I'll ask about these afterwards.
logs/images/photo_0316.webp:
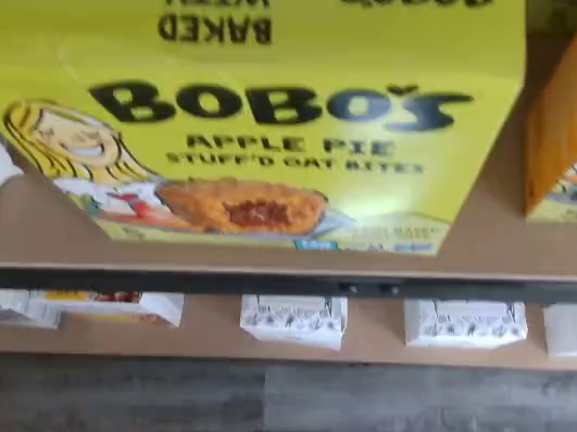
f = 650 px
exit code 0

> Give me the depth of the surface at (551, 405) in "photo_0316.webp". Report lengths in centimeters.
94.3
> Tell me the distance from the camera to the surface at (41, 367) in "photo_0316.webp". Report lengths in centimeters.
102.3
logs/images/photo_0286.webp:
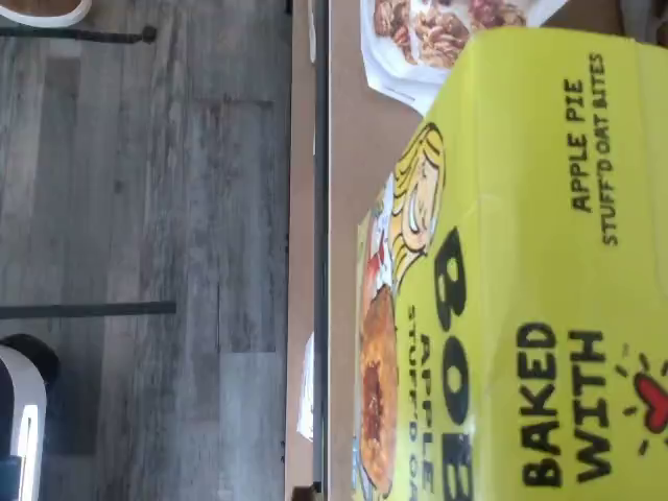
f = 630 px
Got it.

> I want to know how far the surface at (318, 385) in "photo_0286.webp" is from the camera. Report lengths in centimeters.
29.0
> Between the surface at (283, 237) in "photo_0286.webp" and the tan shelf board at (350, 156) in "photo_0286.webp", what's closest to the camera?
tan shelf board at (350, 156) in "photo_0286.webp"
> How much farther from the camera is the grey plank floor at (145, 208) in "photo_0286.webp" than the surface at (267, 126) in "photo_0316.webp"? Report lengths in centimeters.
79.6
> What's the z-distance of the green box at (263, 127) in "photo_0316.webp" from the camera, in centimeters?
19.9
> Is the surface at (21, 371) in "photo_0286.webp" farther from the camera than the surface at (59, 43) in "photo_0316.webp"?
Yes.
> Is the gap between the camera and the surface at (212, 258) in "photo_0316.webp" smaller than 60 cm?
Yes.
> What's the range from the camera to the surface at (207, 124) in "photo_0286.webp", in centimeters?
103.9
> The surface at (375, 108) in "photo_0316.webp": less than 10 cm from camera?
No.
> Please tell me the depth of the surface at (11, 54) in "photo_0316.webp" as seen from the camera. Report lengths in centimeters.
17.6
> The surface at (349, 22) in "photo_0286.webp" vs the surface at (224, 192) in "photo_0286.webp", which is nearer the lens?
surface at (349, 22) in "photo_0286.webp"
